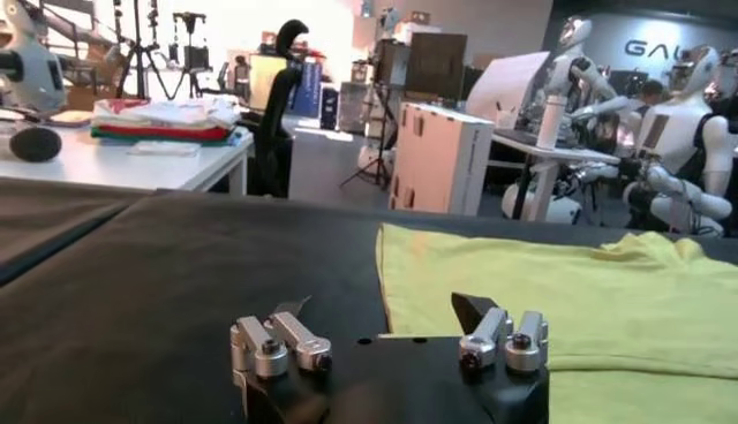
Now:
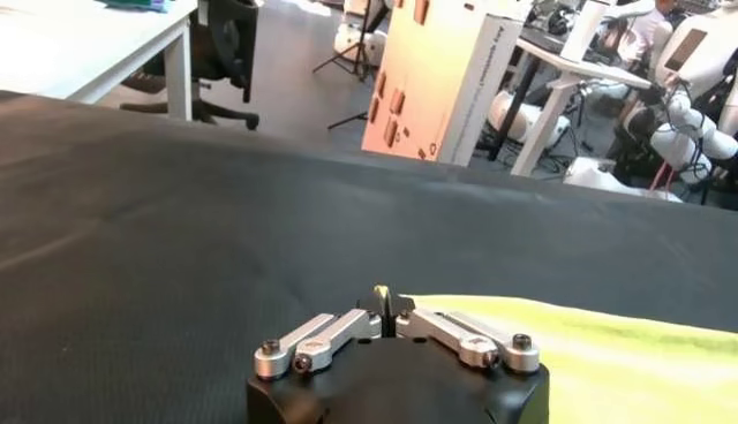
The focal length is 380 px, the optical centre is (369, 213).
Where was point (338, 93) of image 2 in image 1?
[363, 202]
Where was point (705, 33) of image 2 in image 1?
[668, 117]
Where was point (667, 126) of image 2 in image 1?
[660, 195]
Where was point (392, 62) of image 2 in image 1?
[402, 167]
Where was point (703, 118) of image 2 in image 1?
[684, 183]
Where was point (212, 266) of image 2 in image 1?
[277, 253]
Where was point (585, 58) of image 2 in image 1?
[557, 145]
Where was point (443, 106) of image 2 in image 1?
[443, 194]
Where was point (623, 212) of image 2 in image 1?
[545, 233]
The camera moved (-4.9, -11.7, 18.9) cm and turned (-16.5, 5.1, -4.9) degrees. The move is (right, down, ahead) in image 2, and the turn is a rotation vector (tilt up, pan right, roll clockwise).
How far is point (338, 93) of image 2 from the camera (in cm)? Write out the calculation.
In image 1: (363, 202)
Lens distortion: small
With the camera's turn undone = (363, 202) rotated by (16.5, -5.1, 4.9) degrees = (334, 86)
Parallax in y = 86 - 93 = -7 px, too small to triangulate
Depth by eye: about 272.1 cm
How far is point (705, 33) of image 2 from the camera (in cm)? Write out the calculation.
In image 1: (668, 117)
Lens distortion: small
With the camera's turn undone = (668, 117) rotated by (16.5, -5.1, 4.9) degrees = (657, 27)
Parallax in x = 657 - 705 = -48 px
Pixels from centre = 657 - 369 = 288 px
Depth = (focal length * move right - pixels from centre * move ahead) / parallax = (380 * (-4.9) - 288 * 18.9) / (-48) = (-1862 - 5443.2) / (-48) = -7305.2 / (-48) = 152.2 cm
